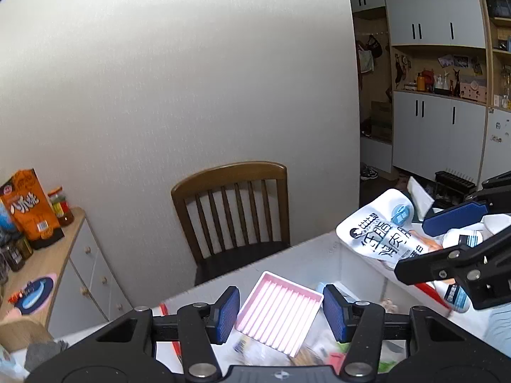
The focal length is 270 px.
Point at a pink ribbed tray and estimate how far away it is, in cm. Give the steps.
Pixel: (279, 312)
Edges: (247, 297), (310, 327)
Span in pixels = √((310 − 247)² + (327 − 297)²) = 70 px
Real span ≈ 4.1 cm
Distance from the camera = focal length × real span ÷ span in pixels = 270 × 4.1 ÷ 70 = 15.8 cm
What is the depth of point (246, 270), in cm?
33.9
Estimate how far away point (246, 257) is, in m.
1.10
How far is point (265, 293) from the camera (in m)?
0.16
